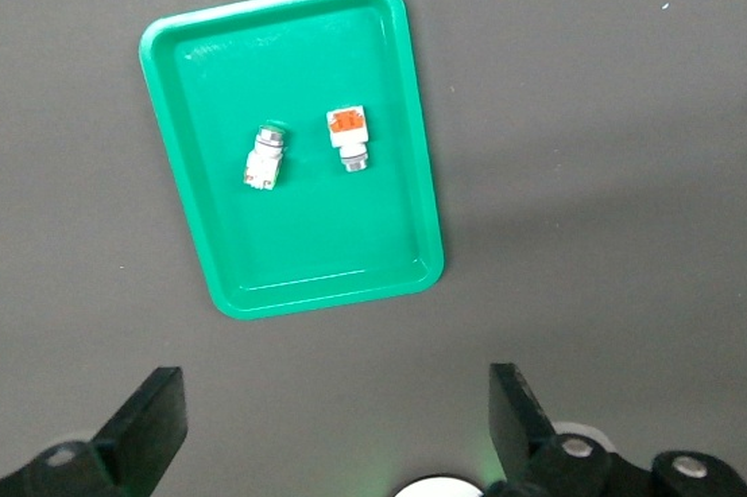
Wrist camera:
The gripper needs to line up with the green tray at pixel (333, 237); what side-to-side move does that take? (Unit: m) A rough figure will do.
left: 0.03 m

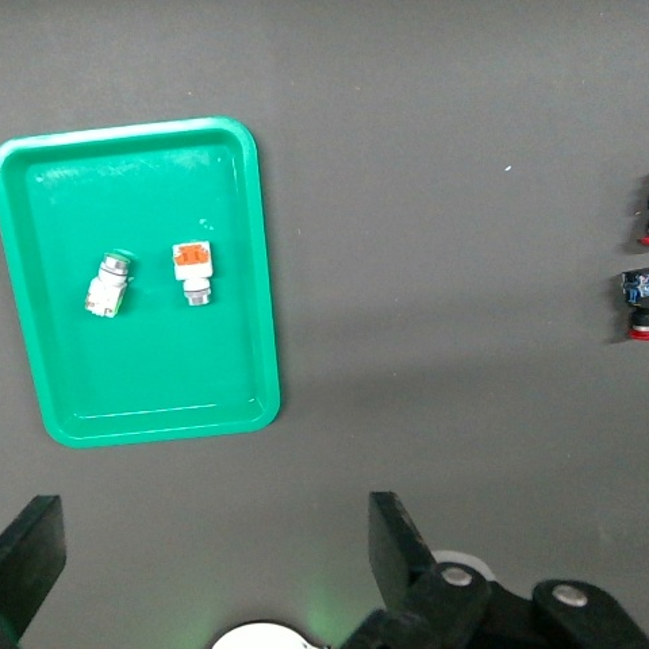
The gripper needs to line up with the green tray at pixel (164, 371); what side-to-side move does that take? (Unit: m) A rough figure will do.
left: 0.09 m

